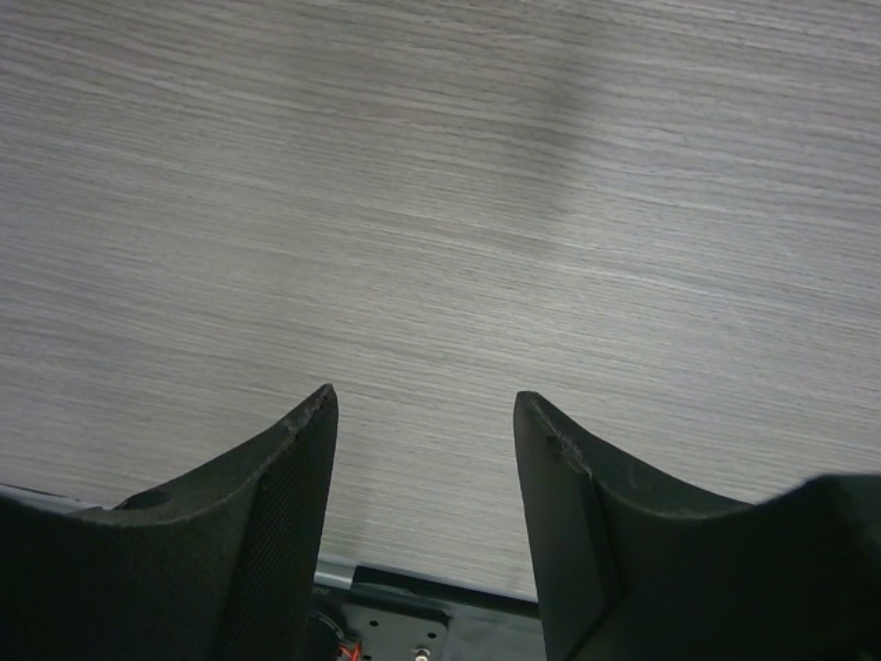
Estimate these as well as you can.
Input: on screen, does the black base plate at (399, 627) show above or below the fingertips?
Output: Below
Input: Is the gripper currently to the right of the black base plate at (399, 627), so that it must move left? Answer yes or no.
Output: Yes
